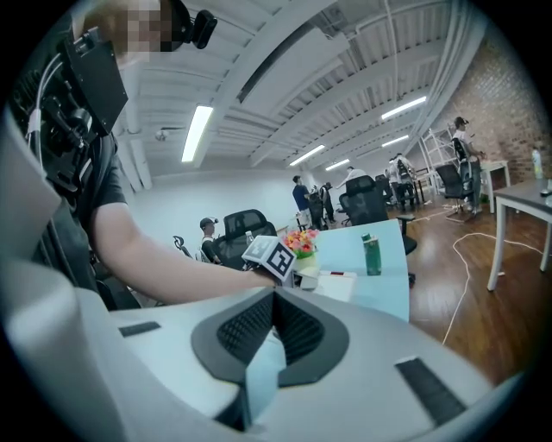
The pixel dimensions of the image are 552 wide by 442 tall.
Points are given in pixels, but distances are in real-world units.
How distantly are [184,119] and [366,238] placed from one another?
9.578 feet

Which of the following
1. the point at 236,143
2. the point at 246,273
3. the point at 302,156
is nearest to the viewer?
the point at 246,273

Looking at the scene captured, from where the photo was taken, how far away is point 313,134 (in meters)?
3.638

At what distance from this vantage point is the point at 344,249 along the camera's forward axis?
616mm

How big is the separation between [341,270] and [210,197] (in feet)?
10.685

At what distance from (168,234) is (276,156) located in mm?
3932

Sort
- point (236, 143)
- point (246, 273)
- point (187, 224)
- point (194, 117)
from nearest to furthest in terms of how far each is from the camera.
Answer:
1. point (246, 273)
2. point (194, 117)
3. point (187, 224)
4. point (236, 143)

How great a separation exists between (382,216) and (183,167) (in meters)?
3.897

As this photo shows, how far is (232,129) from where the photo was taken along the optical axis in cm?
245.5

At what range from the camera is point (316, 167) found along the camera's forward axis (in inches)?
199.72

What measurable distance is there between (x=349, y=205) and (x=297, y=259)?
3.791 feet

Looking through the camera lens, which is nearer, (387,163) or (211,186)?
(211,186)

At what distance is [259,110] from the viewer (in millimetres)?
1733

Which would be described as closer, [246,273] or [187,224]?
[246,273]

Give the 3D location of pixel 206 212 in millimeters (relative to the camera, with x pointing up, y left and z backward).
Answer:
(175, 1674, -2897)

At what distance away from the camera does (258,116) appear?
2.280 metres

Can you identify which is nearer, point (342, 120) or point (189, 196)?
point (189, 196)

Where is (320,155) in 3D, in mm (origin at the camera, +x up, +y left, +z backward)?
(2692, -1831, -4989)

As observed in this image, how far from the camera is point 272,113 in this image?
1.871 meters

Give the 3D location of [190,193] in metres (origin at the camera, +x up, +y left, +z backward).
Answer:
(0.620, 2.034, -2.715)

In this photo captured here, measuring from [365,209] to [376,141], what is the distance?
16.409 feet

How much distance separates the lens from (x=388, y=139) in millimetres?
3685

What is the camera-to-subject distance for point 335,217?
14.226ft
